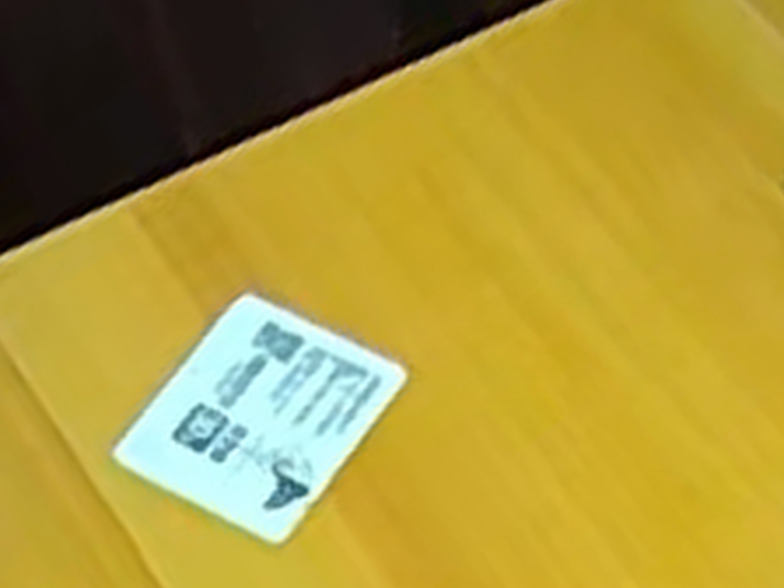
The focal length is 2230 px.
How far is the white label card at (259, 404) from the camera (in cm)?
53.7
